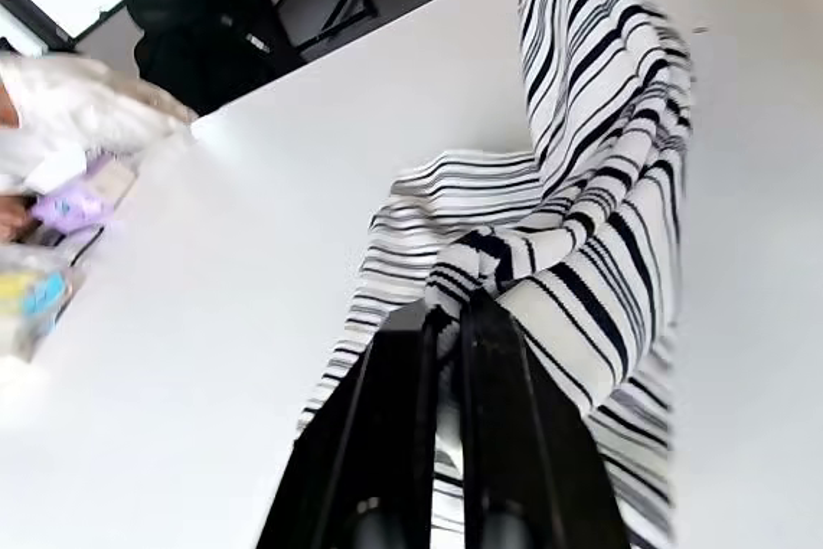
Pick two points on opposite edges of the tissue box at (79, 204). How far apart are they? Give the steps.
Real span ≈ 15.9 cm
Opposite edges: (49, 225), (131, 170)
Span in pixels = sqrt((131 - 49)^2 + (225 - 170)^2) = 99 px
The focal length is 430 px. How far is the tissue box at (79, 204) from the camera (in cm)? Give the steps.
Distance from the camera = focal length * real span / span in pixels = 430 * 15.9 / 99 = 69.1 cm
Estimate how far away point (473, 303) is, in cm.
8.6
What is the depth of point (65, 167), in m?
0.712
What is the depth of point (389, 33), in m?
0.610
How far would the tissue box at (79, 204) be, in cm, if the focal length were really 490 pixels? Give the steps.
Distance from the camera = focal length * real span / span in pixels = 490 * 15.9 / 99 = 78.7 cm
